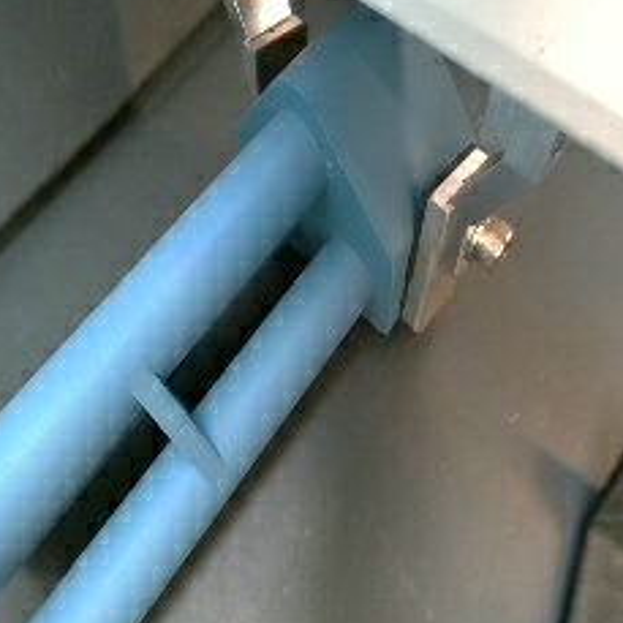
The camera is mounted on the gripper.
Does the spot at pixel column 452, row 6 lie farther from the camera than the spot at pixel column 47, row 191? No
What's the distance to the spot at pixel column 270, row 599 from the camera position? 117 millimeters
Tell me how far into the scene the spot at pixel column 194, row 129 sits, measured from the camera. 188 millimeters
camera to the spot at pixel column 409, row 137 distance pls 124 millimeters
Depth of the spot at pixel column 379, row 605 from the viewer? 115 millimeters
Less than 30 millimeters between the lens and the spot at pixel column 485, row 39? No
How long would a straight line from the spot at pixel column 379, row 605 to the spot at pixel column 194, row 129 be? 157 millimeters
